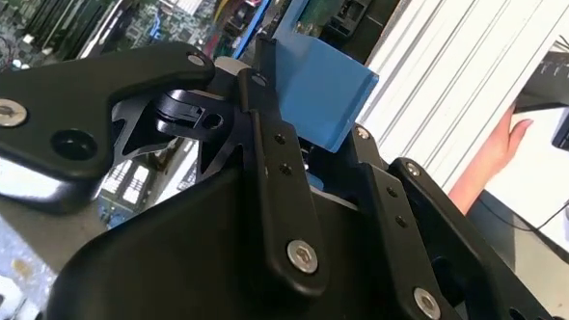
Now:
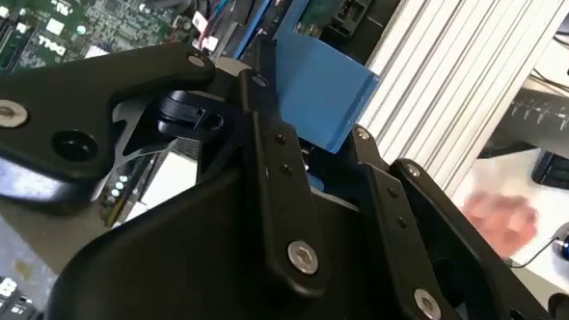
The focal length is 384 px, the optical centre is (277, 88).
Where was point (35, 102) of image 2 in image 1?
on the gripper
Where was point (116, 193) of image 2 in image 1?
hidden
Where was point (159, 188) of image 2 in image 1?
hidden
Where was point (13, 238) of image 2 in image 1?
on the gripper
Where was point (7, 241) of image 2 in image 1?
on the gripper
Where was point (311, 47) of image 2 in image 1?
moved
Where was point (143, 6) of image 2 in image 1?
out of view
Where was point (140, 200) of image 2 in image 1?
hidden
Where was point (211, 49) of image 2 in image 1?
out of view
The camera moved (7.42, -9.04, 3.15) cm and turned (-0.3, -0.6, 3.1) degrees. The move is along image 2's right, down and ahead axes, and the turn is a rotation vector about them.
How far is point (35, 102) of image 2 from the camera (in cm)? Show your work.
In image 1: it moves with the camera, so can't triangulate
Depth ~ 7.2 cm
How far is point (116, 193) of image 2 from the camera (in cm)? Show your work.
In image 1: hidden, so can't triangulate
Depth ~ 40.3 cm
